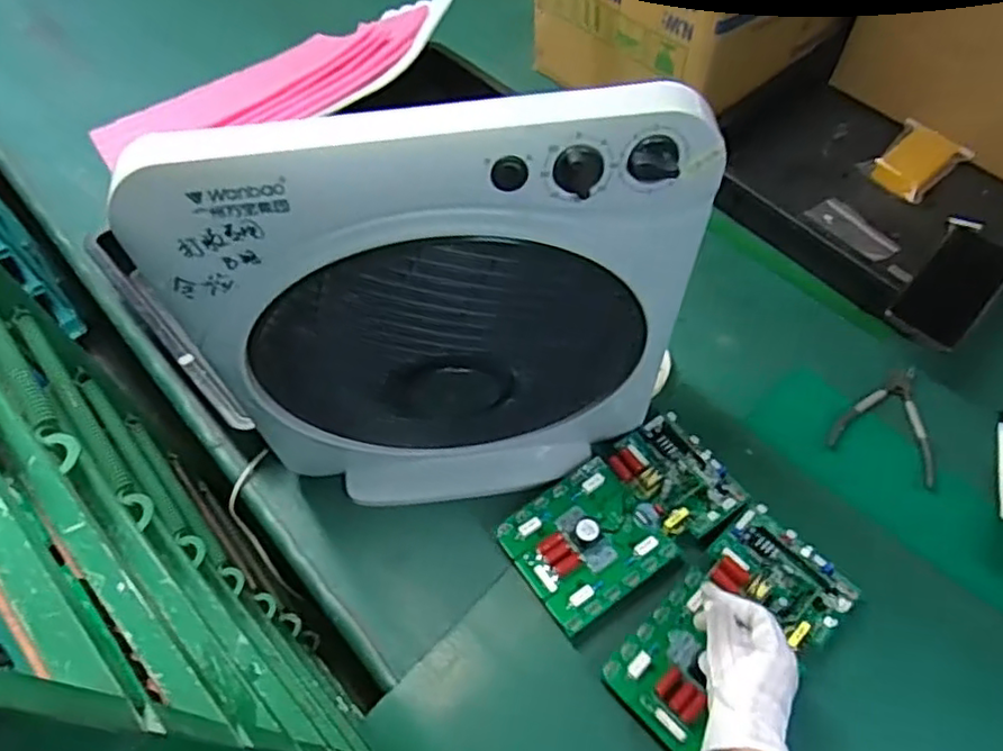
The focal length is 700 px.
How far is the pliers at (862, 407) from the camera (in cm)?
75.3
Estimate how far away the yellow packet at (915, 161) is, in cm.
92.9
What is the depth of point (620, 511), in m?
0.670
